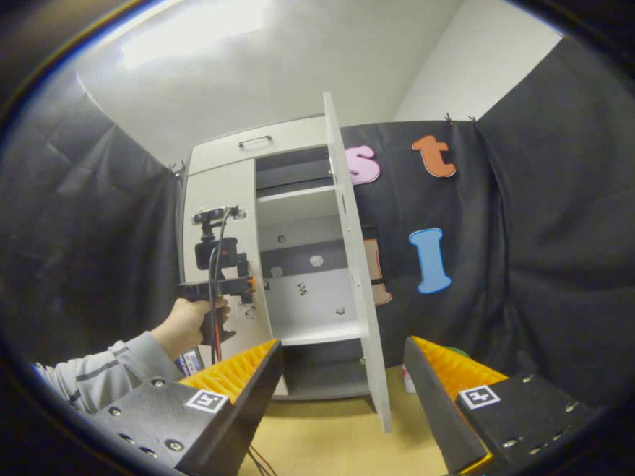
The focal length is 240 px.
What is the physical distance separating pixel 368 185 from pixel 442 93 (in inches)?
51.85

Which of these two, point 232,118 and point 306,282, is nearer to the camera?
point 306,282

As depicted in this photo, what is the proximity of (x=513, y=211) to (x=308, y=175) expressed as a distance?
97.1 centimetres

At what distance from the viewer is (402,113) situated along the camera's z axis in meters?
2.12

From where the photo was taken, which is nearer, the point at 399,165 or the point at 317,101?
the point at 399,165

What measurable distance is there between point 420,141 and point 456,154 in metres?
0.21

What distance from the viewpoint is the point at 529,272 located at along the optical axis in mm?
693

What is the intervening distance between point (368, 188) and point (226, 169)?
25.24 inches

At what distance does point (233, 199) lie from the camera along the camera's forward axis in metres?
0.67

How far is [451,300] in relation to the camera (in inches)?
35.08

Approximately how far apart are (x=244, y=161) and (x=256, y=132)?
0.484 ft

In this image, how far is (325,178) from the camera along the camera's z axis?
94.7 cm

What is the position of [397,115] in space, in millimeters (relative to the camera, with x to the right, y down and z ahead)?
(897, -1652, 2261)

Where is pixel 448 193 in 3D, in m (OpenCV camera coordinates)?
(0.623, -0.248, 0.963)

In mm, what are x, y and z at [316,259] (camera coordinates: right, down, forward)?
(-4, 101, 946)

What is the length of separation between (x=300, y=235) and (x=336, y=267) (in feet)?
0.70

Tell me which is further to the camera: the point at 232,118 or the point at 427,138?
the point at 232,118

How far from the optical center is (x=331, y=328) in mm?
691

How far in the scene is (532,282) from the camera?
667mm

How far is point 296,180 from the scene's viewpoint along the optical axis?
938 mm

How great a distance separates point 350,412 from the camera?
55.4 cm
